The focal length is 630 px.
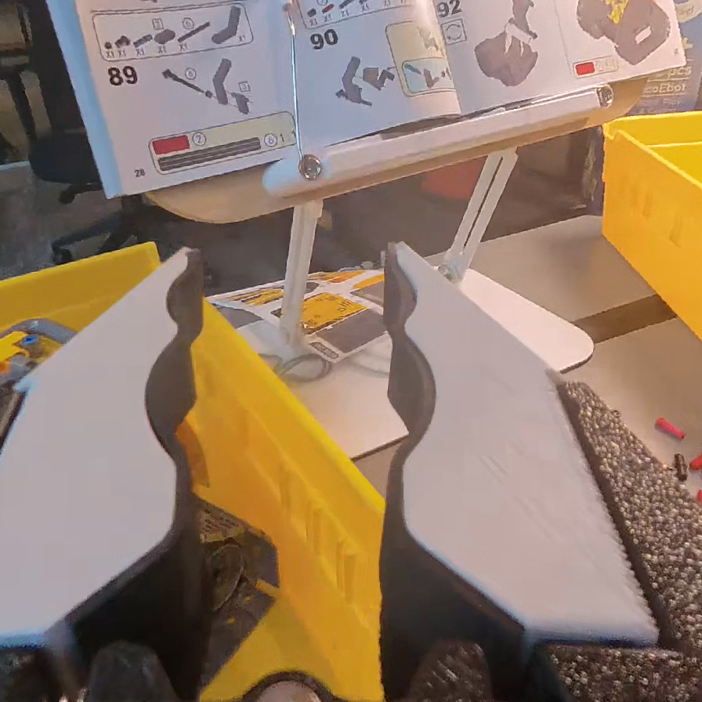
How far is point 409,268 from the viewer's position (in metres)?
0.126

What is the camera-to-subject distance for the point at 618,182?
53.1cm

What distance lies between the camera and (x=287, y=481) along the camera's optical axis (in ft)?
0.832

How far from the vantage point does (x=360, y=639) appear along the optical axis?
0.739 feet

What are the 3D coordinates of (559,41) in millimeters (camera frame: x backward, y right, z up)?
(-355, 115, 175)

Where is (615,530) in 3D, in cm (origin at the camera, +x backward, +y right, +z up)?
(-7.7, 3.0, -2.0)

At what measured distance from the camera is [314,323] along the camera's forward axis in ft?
1.510

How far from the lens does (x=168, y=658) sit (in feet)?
0.789

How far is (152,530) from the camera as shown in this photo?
72 mm

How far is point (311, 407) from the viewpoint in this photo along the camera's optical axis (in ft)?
1.292

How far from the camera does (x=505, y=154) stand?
405 millimetres

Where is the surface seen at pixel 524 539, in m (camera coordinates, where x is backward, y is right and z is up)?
(-0.075, 0.019, -0.021)
